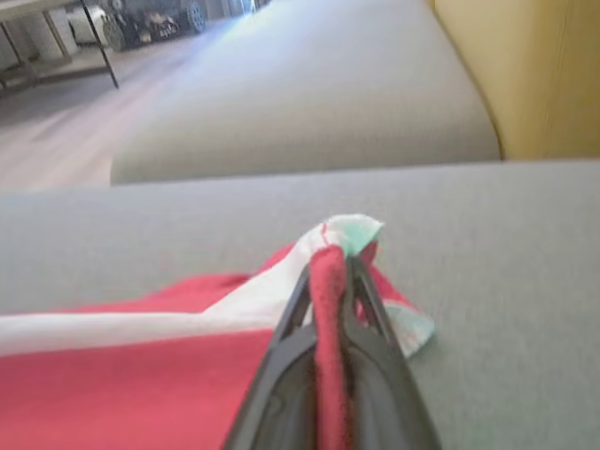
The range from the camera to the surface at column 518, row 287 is 0.240m.
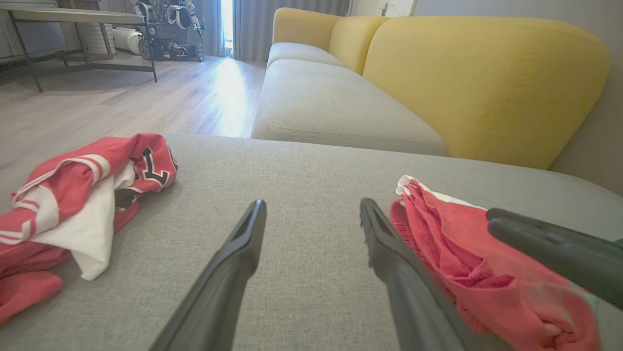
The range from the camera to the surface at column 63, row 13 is 1.322m.
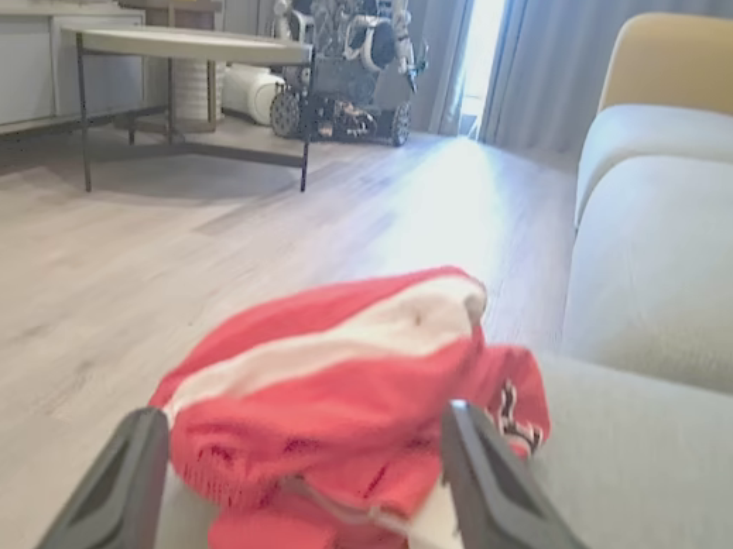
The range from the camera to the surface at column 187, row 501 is 0.331m.
